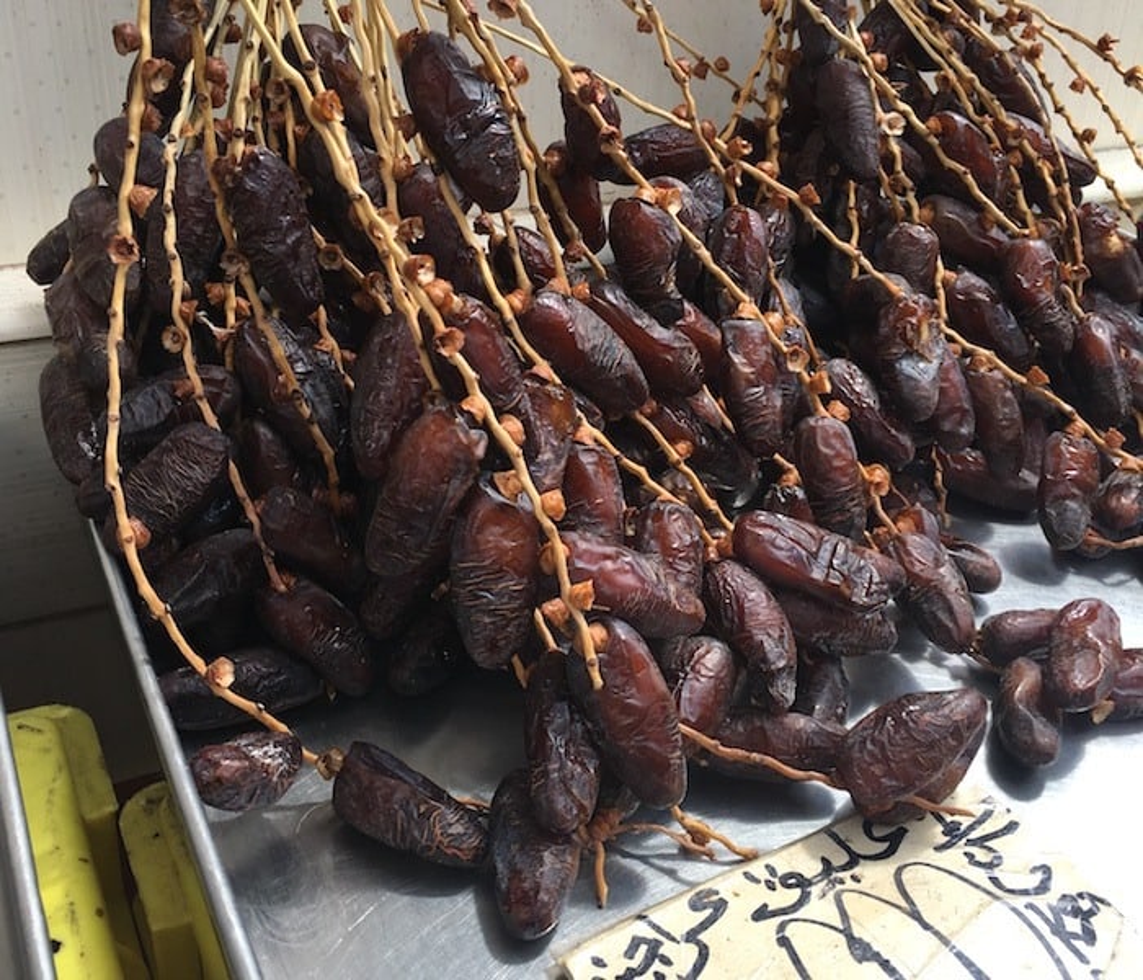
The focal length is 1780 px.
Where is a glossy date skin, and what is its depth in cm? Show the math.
Location: (493, 575)
Endpoints: (489, 482), (495, 668)
Apparent size = sqrt((495 - 489)**2 + (668 - 482)**2) = 186 px
Physical size ~ 4.0 cm
Depth = focal length * physical size / apparent size = 1780 * 4.0 / 186 = 38.3 cm
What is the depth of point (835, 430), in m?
0.466
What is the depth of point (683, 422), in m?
0.467
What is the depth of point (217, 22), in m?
0.443
